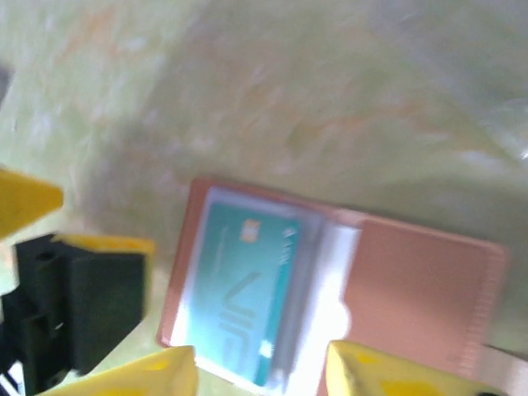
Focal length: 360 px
To line up with the card holder located at (419, 292), the gripper should sidestep right.
If the robot picked up the card holder located at (419, 292), it would carry it to the teal credit card located at (239, 292) by moving it to the left in the frame.
